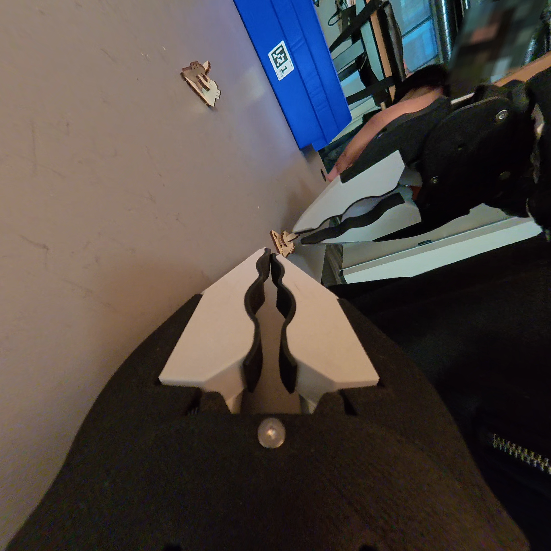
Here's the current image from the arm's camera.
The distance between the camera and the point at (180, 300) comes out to 12.2 centimetres.
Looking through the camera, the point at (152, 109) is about 14.5 centimetres away.
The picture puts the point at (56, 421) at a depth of 7.1 centimetres.
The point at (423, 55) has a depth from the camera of 482.1 centimetres.
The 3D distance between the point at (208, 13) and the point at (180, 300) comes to 34.4 centimetres.
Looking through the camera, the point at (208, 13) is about 26.4 centimetres away.
